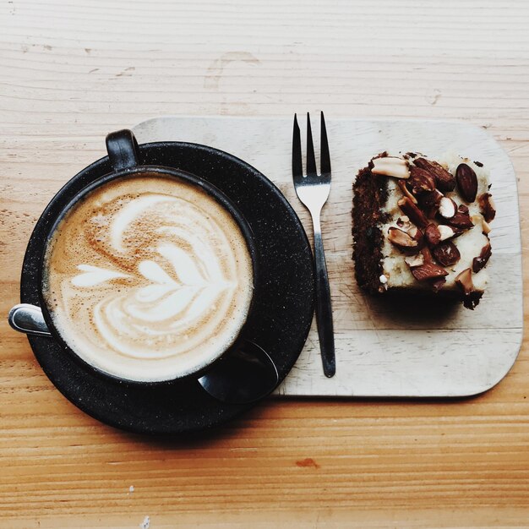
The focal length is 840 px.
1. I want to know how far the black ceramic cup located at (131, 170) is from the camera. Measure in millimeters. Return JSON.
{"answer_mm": 397}
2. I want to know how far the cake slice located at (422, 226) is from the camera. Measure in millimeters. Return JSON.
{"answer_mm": 436}
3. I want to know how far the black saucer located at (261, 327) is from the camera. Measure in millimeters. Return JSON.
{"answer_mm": 431}
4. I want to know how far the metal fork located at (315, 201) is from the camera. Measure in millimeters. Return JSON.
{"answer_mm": 462}
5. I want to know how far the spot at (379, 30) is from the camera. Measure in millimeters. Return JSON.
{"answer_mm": 489}
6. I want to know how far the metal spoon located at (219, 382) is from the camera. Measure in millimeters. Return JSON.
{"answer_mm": 422}
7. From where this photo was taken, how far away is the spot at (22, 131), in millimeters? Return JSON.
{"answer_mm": 475}
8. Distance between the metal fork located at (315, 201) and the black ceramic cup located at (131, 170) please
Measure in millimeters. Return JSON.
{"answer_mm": 112}
